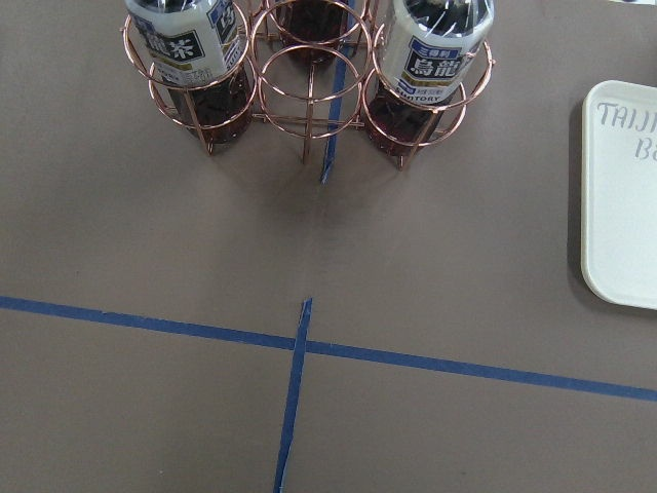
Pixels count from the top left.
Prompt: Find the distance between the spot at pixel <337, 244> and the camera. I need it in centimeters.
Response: 42.8 cm

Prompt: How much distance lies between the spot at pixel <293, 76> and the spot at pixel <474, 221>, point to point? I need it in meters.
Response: 0.221 m

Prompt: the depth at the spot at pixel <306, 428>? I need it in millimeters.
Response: 393 mm

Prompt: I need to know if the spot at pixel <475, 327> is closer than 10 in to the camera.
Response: no

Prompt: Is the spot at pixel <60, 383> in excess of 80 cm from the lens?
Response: no

